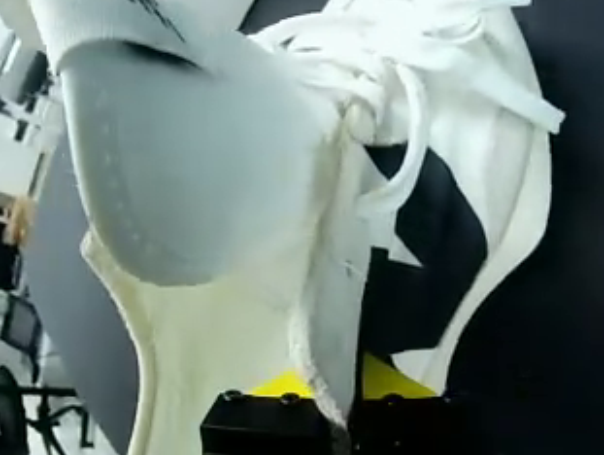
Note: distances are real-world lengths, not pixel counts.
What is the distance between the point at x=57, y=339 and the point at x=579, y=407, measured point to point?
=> About 551 mm.
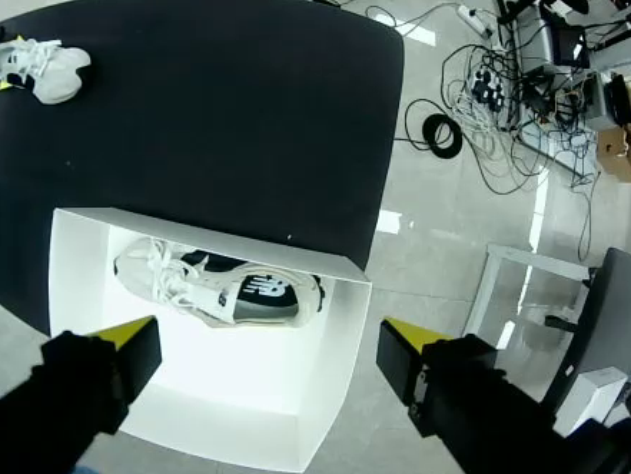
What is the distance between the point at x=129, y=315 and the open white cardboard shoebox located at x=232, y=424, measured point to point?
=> About 248 mm.
